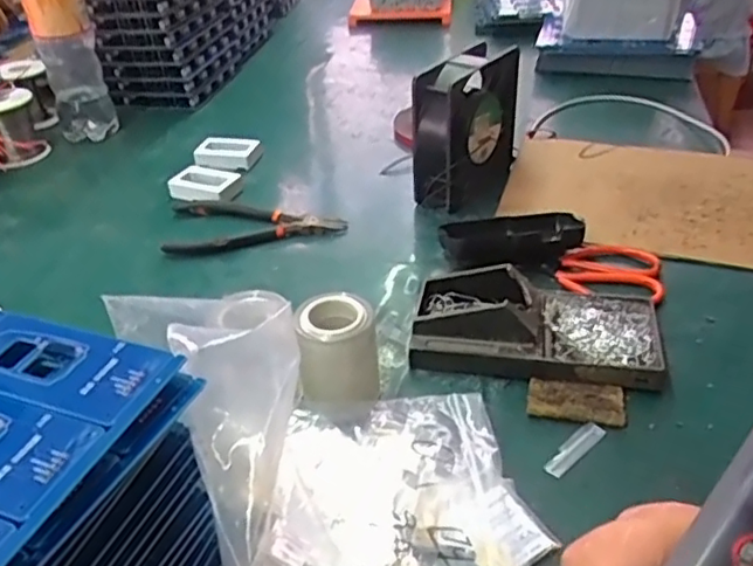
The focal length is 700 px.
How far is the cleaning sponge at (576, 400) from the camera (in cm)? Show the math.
Endpoints: (527, 399), (625, 407)
Real span ≈ 6.1 cm
Apparent span = √((625 - 527)² + (407 - 399)²) = 98 px
Distance from the camera = focal length · real span / apparent span = 700 · 6.1 / 98 = 43.6 cm
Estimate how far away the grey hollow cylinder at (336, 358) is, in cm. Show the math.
Endpoints: (336, 291), (336, 410)
Real span ≈ 7.3 cm
Apparent span = 410 - 291 = 119 px
Distance from the camera = focal length · real span / apparent span = 700 · 7.3 / 119 = 42.9 cm
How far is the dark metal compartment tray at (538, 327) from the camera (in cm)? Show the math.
Endpoints: (415, 312), (661, 337)
Real span ≈ 16.4 cm
Apparent span = √((661 - 415)² + (337 - 312)²) = 247 px
Distance from the camera = focal length · real span / apparent span = 700 · 16.4 / 247 = 46.5 cm
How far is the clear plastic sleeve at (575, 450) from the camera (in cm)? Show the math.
Endpoints: (548, 474), (599, 425)
Real span ≈ 4.1 cm
Apparent span = √((599 - 548)² + (474 - 425)²) = 71 px
Distance from the camera = focal length · real span / apparent span = 700 · 4.1 / 71 = 40.4 cm
